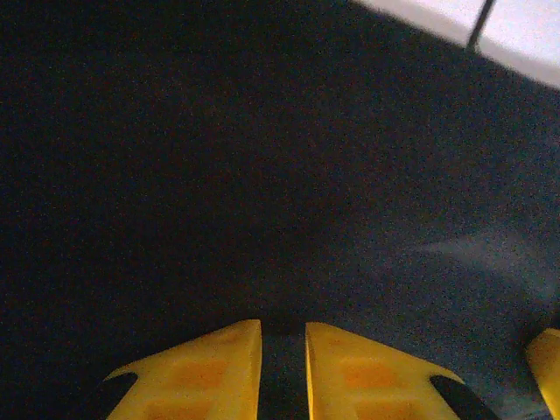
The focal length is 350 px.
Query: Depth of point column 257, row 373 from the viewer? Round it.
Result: 8 centimeters
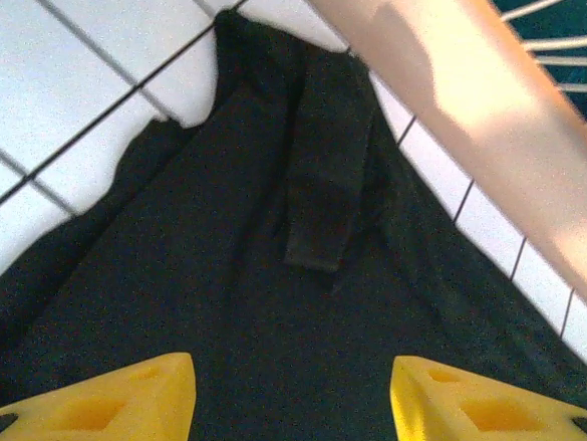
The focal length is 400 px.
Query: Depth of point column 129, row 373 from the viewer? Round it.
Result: 8 centimeters
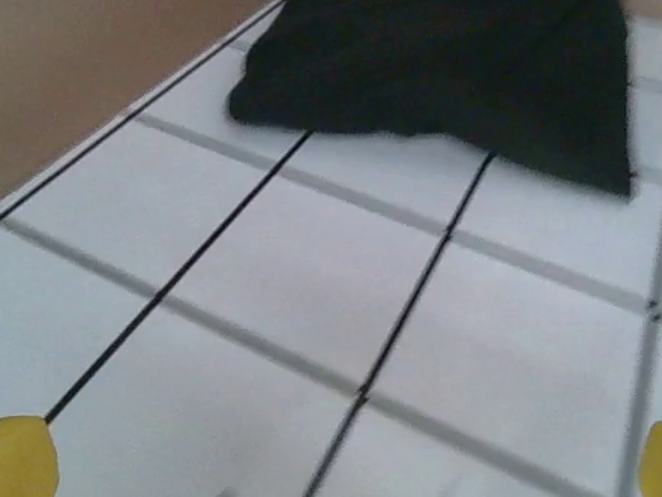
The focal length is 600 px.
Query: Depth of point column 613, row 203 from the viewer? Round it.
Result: 31 centimeters
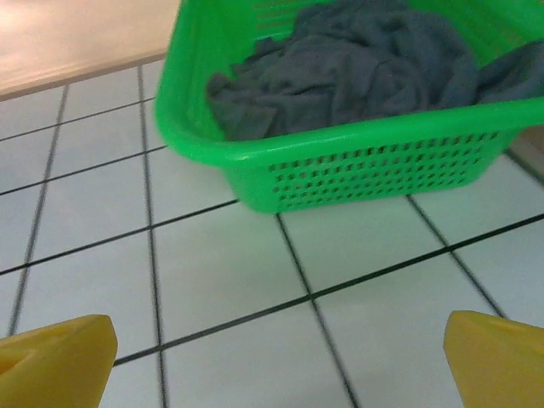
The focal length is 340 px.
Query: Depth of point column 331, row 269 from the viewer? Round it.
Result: 23 centimeters
